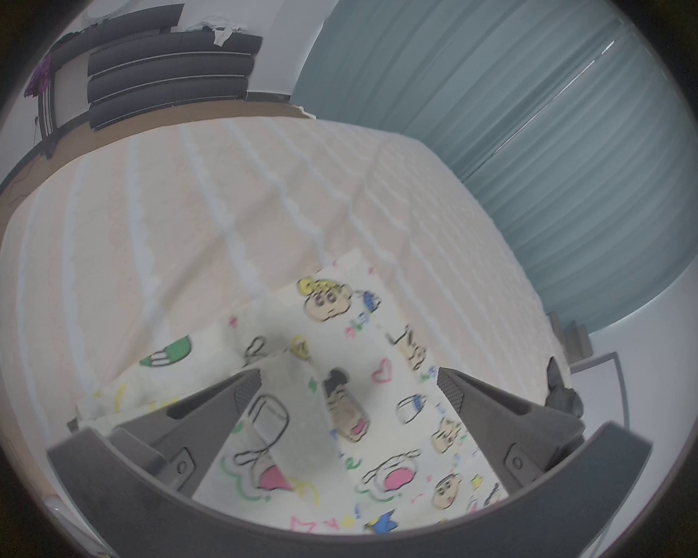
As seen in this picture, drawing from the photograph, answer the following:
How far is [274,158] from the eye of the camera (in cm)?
22.7

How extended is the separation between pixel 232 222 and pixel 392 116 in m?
1.491

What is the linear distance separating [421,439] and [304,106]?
2204mm

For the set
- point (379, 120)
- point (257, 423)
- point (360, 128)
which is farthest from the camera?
point (379, 120)

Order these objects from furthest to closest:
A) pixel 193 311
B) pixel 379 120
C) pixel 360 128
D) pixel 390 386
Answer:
1. pixel 379 120
2. pixel 360 128
3. pixel 390 386
4. pixel 193 311

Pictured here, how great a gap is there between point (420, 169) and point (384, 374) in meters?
0.611

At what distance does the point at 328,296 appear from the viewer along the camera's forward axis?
0.166 metres

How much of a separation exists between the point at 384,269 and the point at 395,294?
34 mm

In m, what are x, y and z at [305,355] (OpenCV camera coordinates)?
(-0.032, 0.057, 0.131)

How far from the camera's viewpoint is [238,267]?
0.140m

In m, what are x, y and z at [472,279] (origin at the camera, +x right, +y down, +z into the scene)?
(0.261, 0.002, 0.356)

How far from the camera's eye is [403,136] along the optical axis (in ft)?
2.329

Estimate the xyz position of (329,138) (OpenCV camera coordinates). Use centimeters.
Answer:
(-3.9, -29.3, 33.8)

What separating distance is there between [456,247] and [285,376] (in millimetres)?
414

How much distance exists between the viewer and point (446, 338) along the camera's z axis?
0.232 metres

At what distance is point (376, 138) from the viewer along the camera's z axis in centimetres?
48.2

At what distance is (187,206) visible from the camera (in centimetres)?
13.8

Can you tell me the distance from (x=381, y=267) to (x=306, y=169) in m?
0.178

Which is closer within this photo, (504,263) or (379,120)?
(504,263)

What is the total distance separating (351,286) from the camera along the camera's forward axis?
0.179 meters

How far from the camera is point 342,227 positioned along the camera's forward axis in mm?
223

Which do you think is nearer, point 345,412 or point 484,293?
point 345,412

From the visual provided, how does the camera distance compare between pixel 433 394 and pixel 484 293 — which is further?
pixel 484 293
